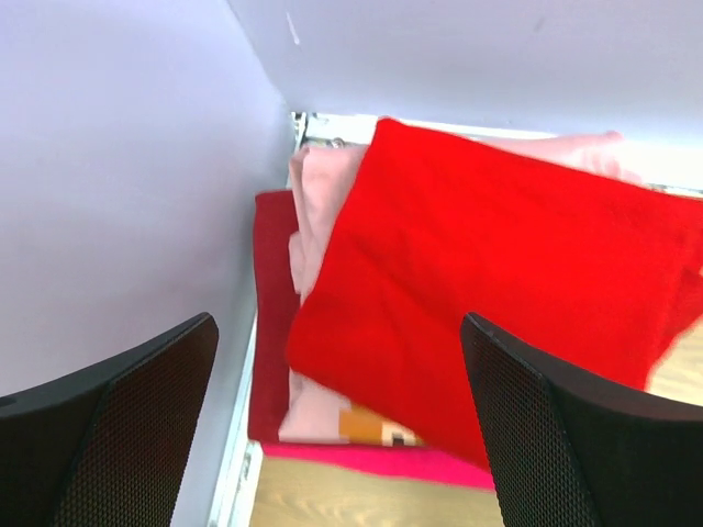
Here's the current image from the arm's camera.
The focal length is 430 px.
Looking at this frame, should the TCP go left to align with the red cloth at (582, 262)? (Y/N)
N
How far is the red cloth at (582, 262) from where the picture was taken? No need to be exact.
24 cm
